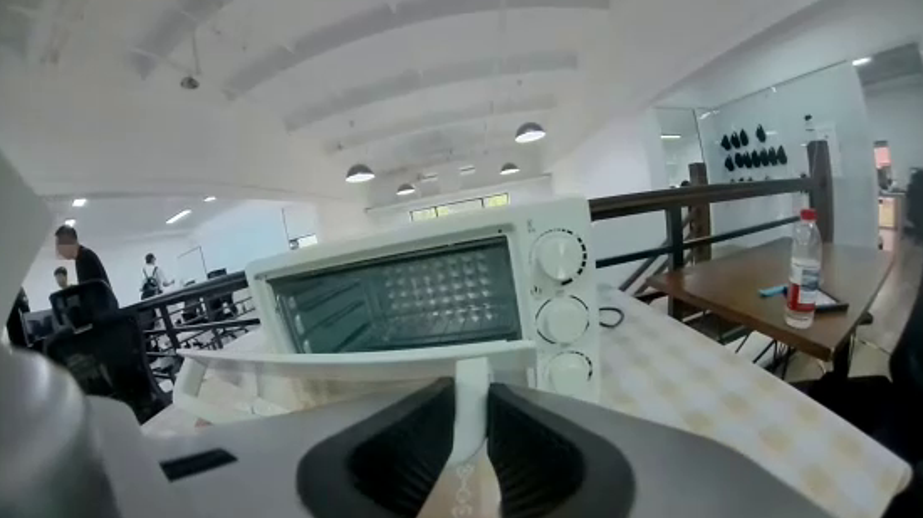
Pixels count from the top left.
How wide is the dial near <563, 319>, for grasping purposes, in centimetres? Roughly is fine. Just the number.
5
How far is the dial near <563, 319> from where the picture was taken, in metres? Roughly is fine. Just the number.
0.23
